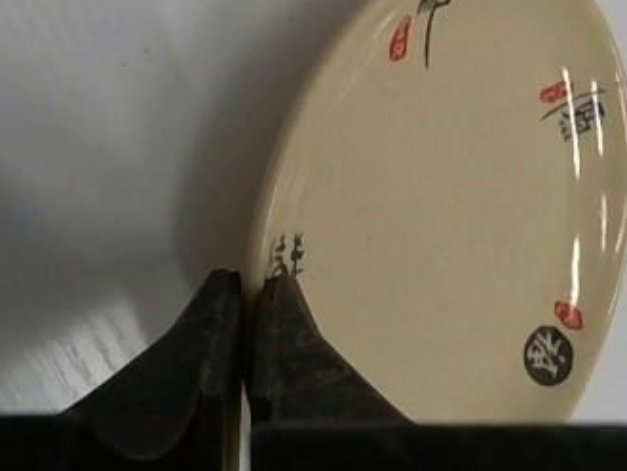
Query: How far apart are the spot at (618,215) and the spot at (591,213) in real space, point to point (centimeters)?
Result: 0.9 cm
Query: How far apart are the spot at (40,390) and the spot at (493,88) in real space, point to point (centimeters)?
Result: 12.6 cm
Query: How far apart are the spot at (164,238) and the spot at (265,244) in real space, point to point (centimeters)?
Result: 2.1 cm
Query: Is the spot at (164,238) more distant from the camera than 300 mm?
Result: Nope
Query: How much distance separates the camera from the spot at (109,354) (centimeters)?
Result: 14.6 cm
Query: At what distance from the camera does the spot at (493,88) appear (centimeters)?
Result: 18.7 cm
